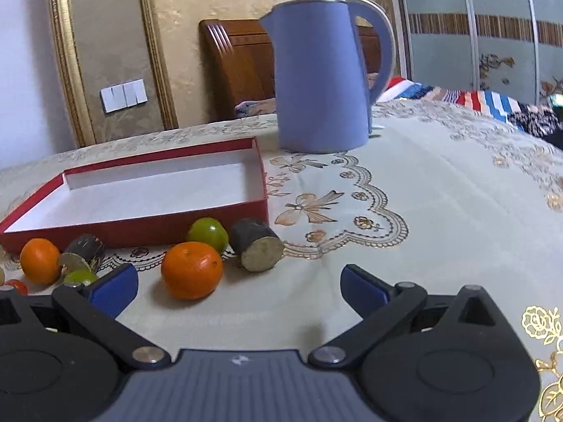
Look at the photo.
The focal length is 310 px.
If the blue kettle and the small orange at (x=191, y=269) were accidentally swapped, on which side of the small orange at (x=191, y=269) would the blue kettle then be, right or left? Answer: Left
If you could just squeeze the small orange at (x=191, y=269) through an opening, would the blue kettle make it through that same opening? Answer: No
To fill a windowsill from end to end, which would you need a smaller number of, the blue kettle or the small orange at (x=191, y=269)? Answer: The blue kettle
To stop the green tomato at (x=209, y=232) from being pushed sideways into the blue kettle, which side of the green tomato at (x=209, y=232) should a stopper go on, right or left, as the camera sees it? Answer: Right
